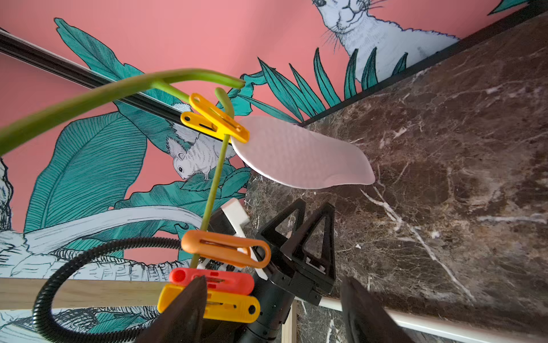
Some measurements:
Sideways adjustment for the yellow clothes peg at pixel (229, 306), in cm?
left: 2.6 centimeters
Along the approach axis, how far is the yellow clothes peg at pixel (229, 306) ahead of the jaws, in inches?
about 0.3 inches
